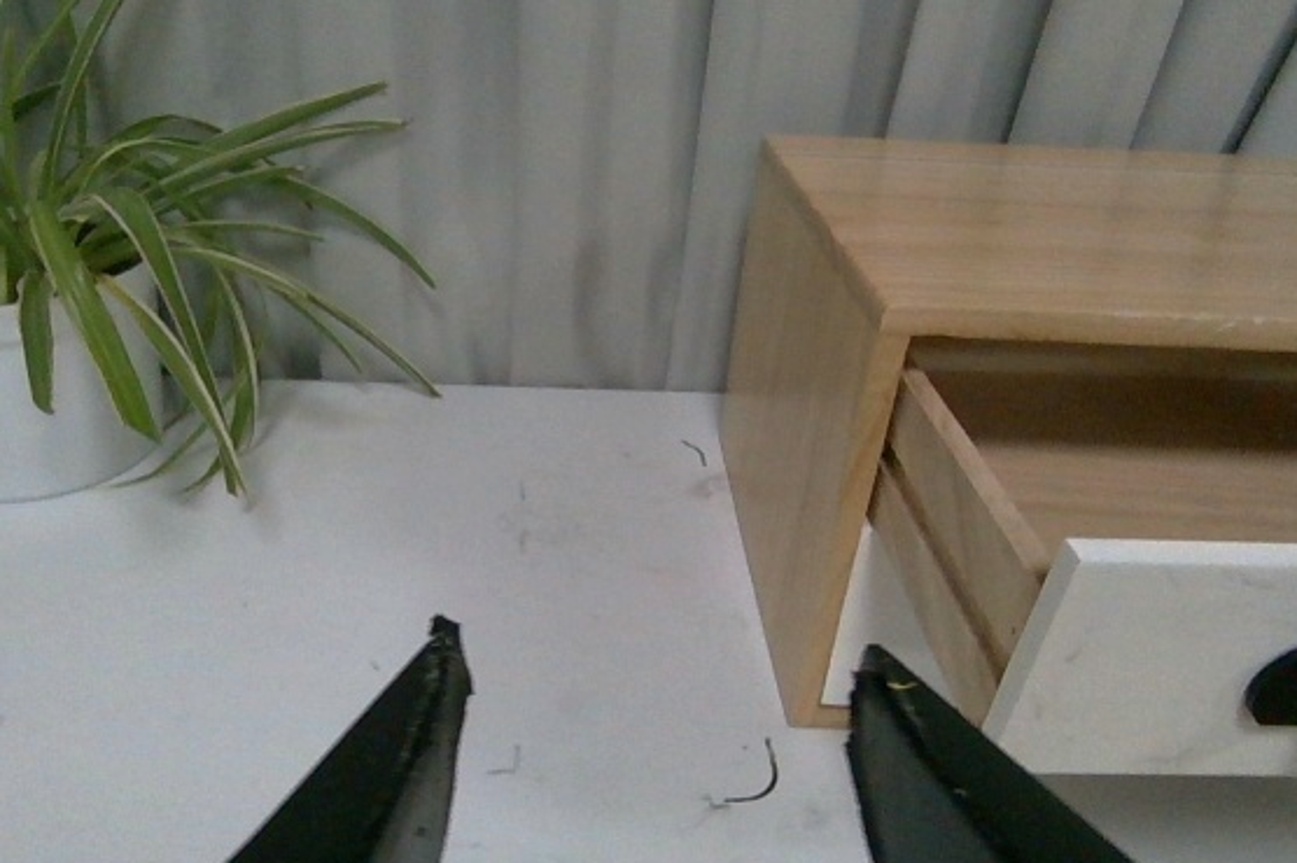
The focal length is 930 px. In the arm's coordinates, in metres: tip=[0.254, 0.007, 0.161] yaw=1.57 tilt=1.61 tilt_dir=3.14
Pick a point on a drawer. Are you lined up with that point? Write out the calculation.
Drawer: at (1221, 493)
Spot straight below the gripper: below the picture
Offset right in the picture: about 0.271 m
Offset up in the picture: about 0.247 m
Picture right, in the arm's axes = (cos(yaw), sin(yaw)) = (cos(1.57), sin(1.57)) = (0.001, 1.000)
Picture up, in the arm's axes = (-sin(yaw), cos(yaw)) = (-1.000, 0.001)
Move = offset right * picture right + offset up * picture up = 0.271 * (0.001, 1.000) + 0.247 * (-1.000, 0.001) = (-0.247, 0.271) m
Goal = tip + move = (0.254, 0.007) + (-0.247, 0.271) = (0.007, 0.278) m
Length of the move = sqrt((-0.247)^2 + 0.271^2) = 0.367 m
Lined up (within 0.02 m)? 0.367 >= 0.02, so no
